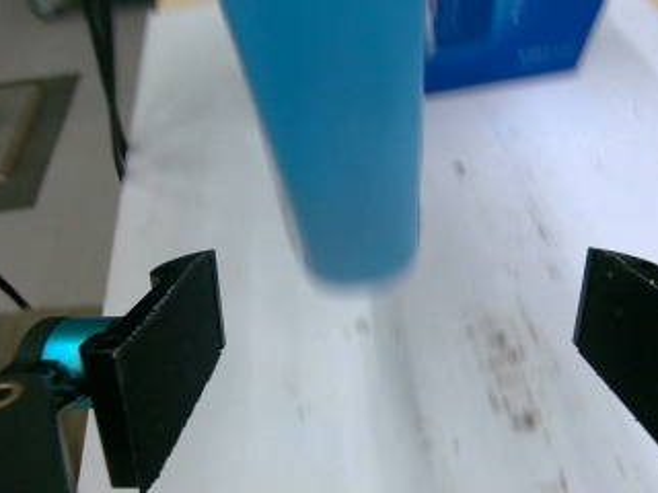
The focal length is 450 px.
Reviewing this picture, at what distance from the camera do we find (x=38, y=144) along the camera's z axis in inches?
57.84

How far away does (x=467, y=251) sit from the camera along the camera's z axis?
0.289 metres

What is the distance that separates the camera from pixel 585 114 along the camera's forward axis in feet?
1.131

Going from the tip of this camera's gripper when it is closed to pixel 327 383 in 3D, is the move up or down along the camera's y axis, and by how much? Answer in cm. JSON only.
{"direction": "down", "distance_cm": 7.1}

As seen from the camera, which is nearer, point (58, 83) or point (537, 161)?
point (537, 161)

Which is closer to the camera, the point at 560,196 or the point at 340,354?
the point at 340,354

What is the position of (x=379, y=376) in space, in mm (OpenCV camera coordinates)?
(29, 74, 251)

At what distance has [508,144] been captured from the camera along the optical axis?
0.335m

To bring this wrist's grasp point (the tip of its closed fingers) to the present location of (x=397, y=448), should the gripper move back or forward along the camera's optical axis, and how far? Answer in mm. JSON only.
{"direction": "forward", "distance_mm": 117}

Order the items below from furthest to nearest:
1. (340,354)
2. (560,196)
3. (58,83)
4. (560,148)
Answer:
(58,83), (560,148), (560,196), (340,354)

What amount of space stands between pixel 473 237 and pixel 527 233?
36 millimetres

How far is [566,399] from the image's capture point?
0.232 m

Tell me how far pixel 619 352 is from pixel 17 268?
4.654 feet

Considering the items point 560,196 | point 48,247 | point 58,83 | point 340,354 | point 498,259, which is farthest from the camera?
point 58,83

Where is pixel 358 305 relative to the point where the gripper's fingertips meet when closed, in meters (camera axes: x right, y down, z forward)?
(0.004, 0.030, 0.165)

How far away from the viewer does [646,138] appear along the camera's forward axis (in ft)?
1.066

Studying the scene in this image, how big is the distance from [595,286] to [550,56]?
13.45 inches

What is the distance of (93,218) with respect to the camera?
1.266 m

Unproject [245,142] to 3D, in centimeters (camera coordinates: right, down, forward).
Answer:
(-6.7, -8.5, 36.8)

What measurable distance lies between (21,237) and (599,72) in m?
1.399

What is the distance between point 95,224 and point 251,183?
1.079 meters

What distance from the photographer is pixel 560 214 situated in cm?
29.6

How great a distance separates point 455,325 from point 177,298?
212 millimetres

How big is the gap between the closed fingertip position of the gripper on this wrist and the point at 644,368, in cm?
5.7

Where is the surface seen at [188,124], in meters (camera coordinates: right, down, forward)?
(-0.120, -0.105, 0.388)

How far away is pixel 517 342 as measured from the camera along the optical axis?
252 mm

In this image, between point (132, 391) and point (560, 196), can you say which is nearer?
point (132, 391)
